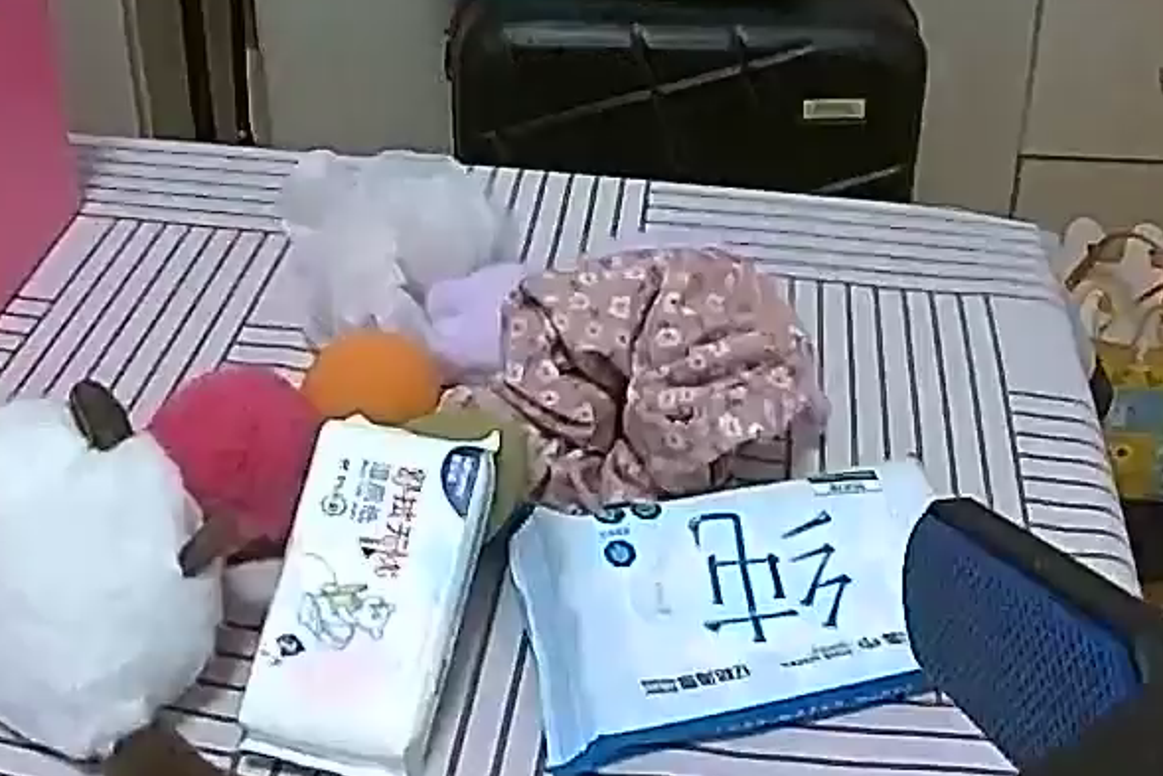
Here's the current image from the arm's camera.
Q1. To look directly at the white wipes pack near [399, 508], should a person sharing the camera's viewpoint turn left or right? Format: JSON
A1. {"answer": "left"}

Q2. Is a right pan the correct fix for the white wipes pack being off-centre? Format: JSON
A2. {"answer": "no"}

